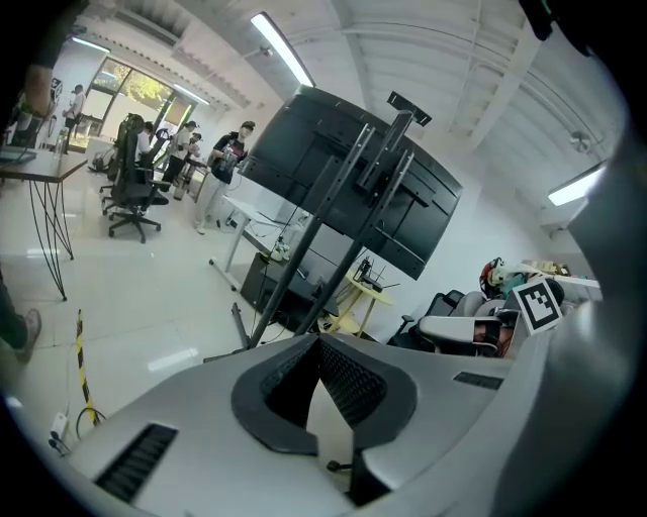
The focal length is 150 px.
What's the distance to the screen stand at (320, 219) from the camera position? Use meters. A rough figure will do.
0.64 m
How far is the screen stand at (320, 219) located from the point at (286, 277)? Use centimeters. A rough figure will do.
31 cm
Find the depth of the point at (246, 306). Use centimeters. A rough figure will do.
131 cm
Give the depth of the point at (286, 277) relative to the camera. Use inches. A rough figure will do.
27 in
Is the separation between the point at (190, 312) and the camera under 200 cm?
Yes
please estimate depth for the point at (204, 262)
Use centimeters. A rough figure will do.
149 cm
